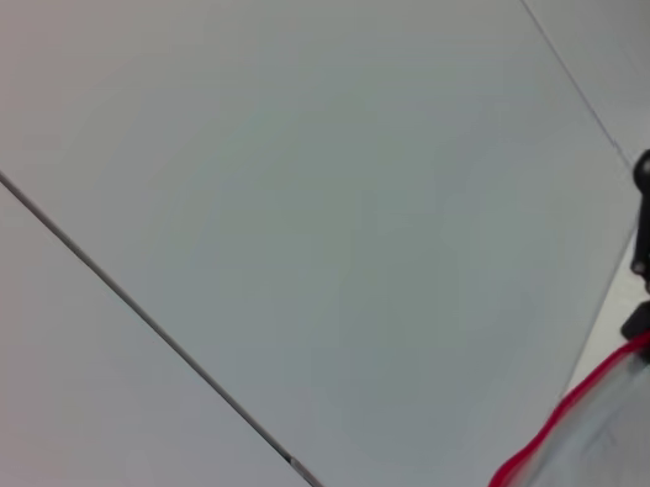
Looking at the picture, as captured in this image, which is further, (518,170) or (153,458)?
(518,170)

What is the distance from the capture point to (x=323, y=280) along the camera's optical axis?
428 mm

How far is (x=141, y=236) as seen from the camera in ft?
1.184

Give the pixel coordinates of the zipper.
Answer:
(527,450)

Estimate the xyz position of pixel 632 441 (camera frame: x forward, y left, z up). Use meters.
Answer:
(0.426, -0.169, -0.110)

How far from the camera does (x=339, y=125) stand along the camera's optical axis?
1.496ft

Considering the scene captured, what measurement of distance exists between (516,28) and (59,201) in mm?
399

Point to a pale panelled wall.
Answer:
[274, 200]

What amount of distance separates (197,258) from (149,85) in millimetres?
90

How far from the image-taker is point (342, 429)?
1.371 ft

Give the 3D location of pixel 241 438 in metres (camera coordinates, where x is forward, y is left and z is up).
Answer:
(0.377, 0.042, -0.098)

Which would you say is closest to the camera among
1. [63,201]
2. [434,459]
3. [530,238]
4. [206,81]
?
[63,201]

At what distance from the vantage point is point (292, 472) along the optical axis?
15.45 inches

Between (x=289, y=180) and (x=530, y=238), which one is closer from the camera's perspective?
(x=289, y=180)

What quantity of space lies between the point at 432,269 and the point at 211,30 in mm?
201

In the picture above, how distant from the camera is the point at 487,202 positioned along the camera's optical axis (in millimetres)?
534

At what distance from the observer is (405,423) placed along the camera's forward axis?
0.448 meters

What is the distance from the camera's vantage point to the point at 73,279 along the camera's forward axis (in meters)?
0.336

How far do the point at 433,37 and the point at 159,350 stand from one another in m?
0.301
